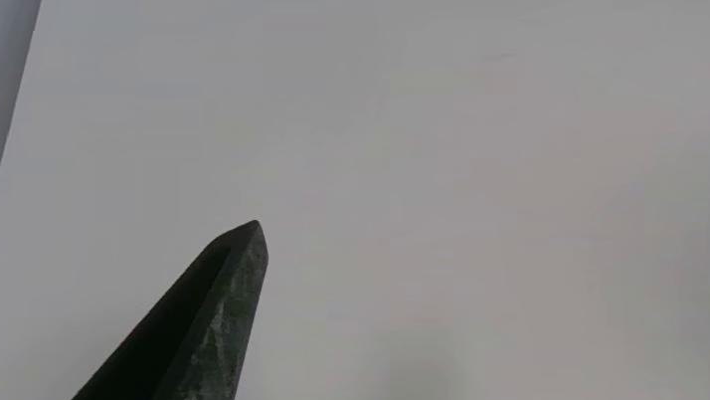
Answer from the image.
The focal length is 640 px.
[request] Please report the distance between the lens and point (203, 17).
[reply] ~40.6 centimeters
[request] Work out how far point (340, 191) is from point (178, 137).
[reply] ~9.7 centimeters
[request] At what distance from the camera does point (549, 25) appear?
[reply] ~35.0 centimeters
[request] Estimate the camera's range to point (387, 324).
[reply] ~28.0 centimeters
